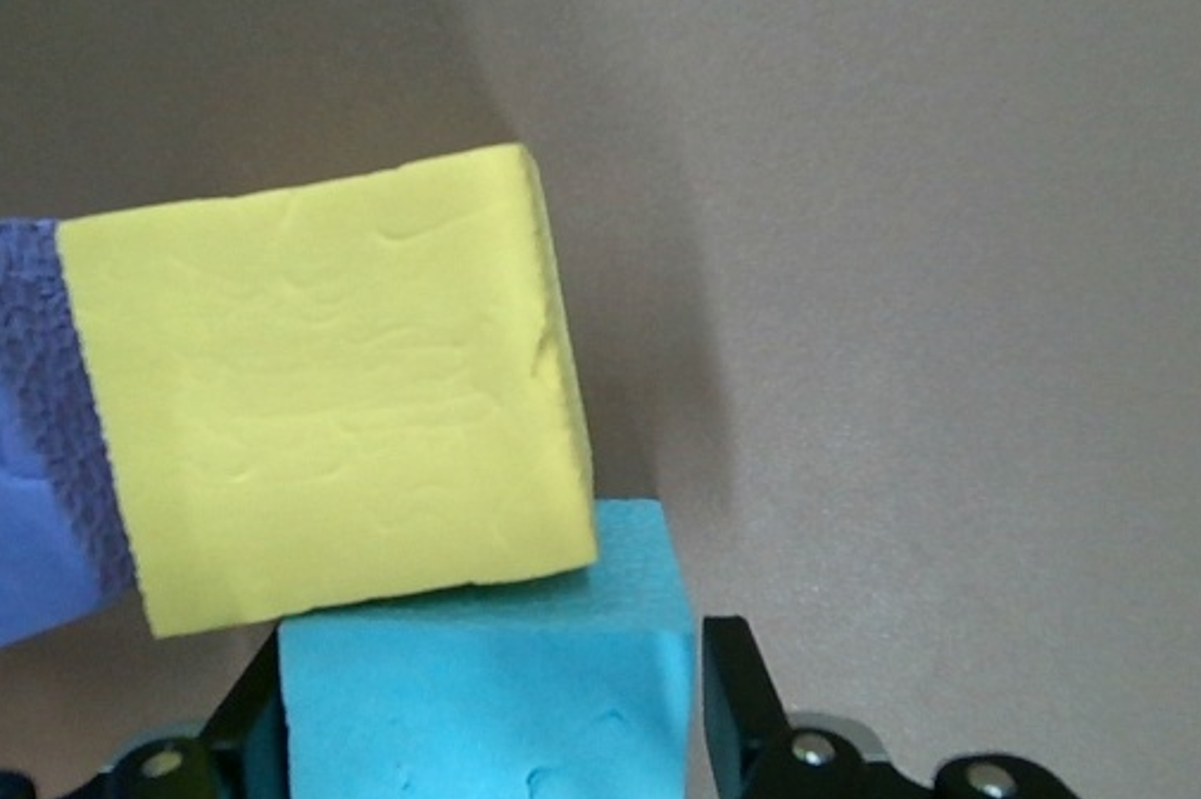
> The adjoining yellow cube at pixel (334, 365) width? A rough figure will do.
0.06 m or so.
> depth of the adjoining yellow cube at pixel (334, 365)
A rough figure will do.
About 0.12 m.
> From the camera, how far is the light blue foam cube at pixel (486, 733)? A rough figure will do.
Close to 0.13 m.
